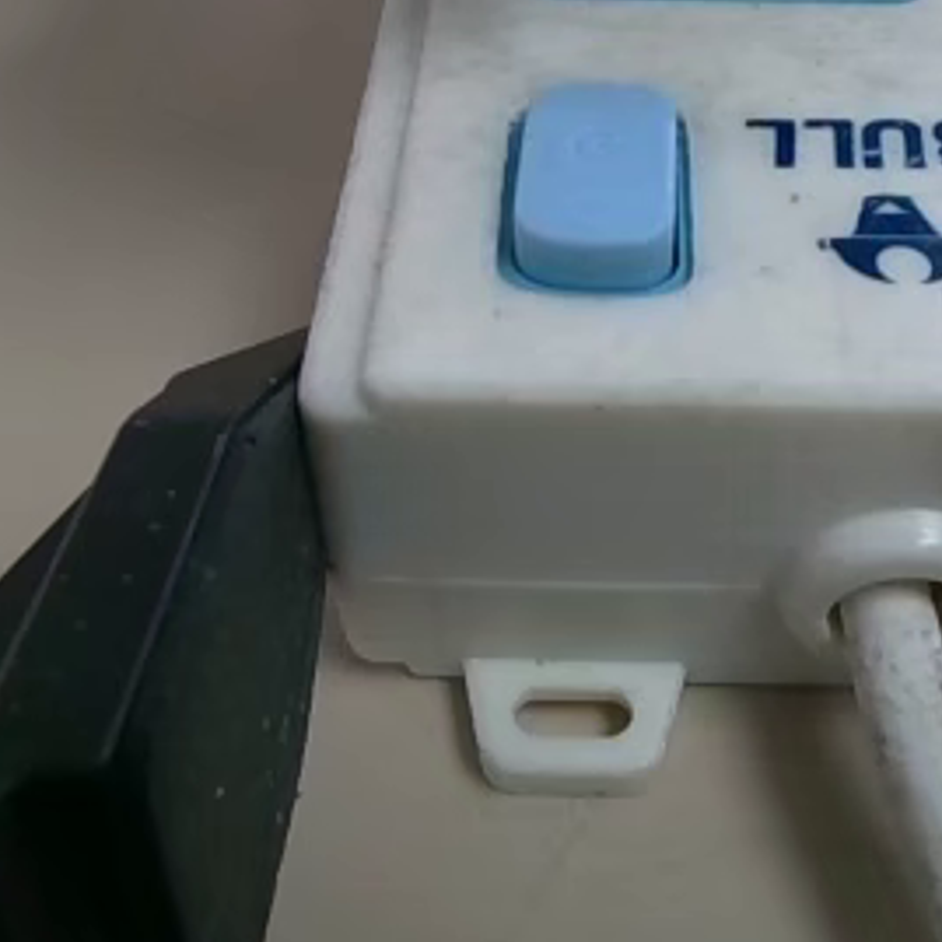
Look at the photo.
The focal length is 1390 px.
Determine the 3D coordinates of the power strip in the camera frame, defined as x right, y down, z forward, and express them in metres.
(0.010, 0.002, 0.090)
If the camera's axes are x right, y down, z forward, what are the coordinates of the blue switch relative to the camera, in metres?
(0.000, -0.005, 0.091)
